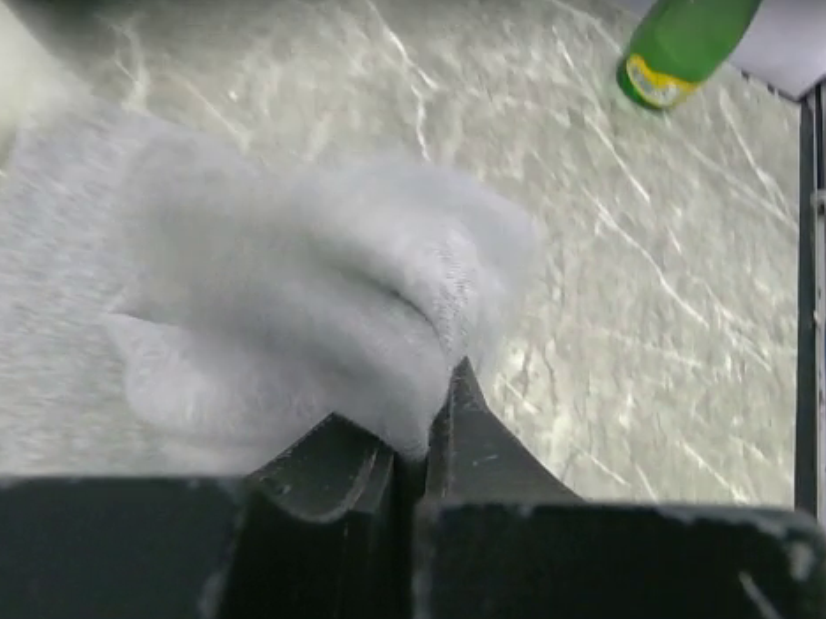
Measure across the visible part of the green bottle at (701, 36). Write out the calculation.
Physical span ≈ 6.7 cm
Edges: (657, 1), (727, 57)
Span in the image = √((727 − 657)² + (57 − 1)²) = 90 px
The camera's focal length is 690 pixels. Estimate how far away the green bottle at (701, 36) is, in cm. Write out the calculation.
Depth = focal length × physical span / span in the image = 690 × 6.7 / 90 = 51.4 cm
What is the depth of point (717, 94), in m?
0.605
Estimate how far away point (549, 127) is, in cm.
51.6
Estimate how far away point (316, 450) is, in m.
0.090
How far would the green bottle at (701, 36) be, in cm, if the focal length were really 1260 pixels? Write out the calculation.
Depth = focal length × physical span / span in the image = 1260 × 6.7 / 90 = 93.8 cm
